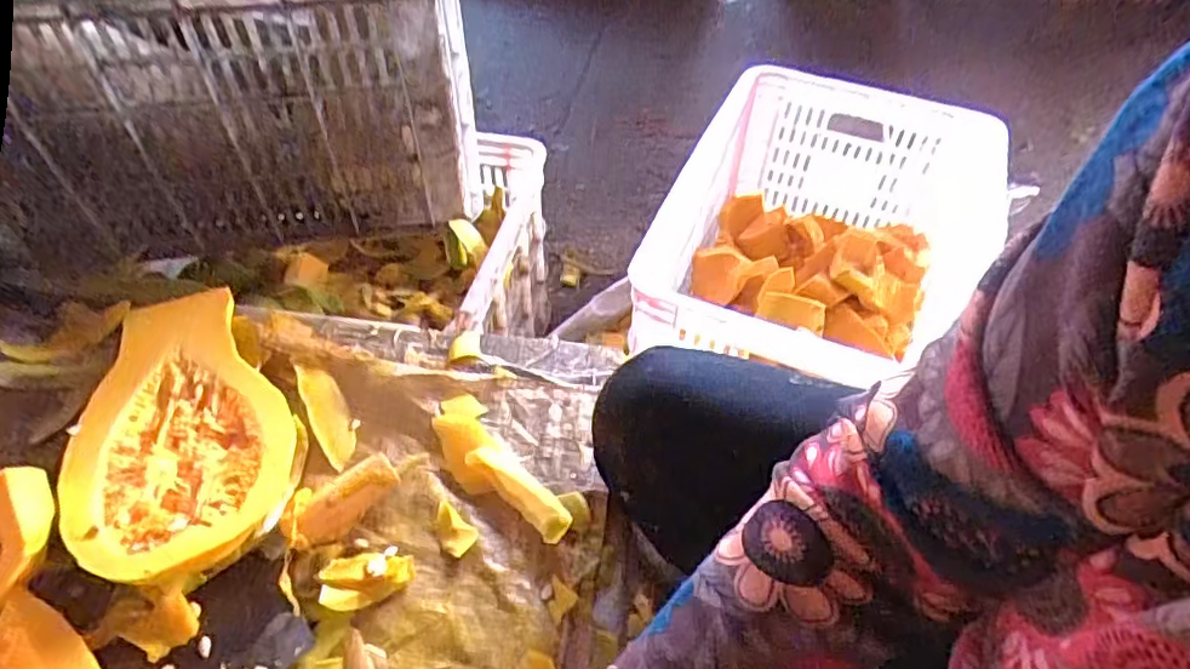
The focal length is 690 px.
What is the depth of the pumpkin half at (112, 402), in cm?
52.0
